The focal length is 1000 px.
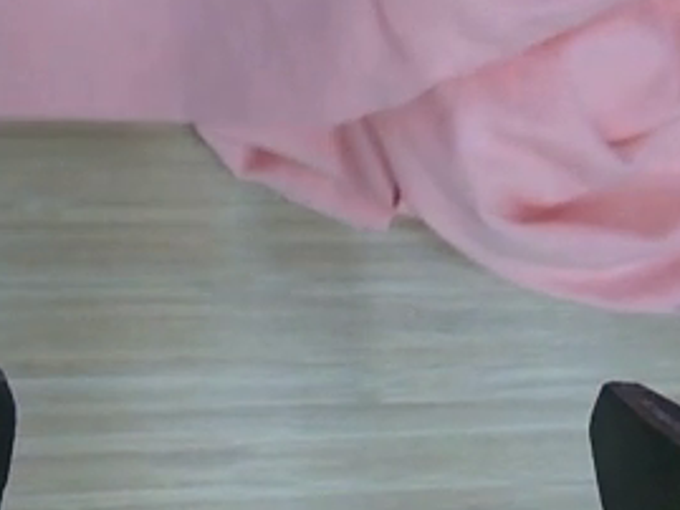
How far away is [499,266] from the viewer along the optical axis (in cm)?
28.2

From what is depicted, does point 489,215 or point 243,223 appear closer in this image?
point 489,215

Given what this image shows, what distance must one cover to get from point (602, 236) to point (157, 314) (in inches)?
5.05

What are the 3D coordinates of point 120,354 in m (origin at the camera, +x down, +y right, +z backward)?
(0.029, -0.063, -0.285)

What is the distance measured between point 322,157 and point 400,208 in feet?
0.093

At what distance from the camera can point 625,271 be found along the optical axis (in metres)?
0.292

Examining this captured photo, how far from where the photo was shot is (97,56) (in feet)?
0.895

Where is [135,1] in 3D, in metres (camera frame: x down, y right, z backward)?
(-0.069, -0.056, -0.273)

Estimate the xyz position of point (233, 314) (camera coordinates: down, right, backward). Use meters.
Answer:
(0.017, -0.031, -0.289)

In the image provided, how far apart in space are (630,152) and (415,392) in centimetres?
9.5

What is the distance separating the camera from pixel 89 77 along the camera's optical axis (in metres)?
0.273

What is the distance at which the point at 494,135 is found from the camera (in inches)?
9.93

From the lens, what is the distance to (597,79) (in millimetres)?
260

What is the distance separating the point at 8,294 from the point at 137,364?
0.135ft

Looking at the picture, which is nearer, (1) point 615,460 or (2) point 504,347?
(1) point 615,460

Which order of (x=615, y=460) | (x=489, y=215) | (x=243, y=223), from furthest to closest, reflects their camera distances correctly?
(x=243, y=223) → (x=489, y=215) → (x=615, y=460)

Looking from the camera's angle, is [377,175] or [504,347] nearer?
[377,175]

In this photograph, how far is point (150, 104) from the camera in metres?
0.277

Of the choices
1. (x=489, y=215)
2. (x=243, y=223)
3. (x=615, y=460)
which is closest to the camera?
(x=615, y=460)

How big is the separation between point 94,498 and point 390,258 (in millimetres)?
112

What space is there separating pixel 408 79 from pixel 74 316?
117 millimetres

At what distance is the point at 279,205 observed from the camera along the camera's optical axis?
288 mm

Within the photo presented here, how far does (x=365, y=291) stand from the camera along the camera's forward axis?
0.969 ft
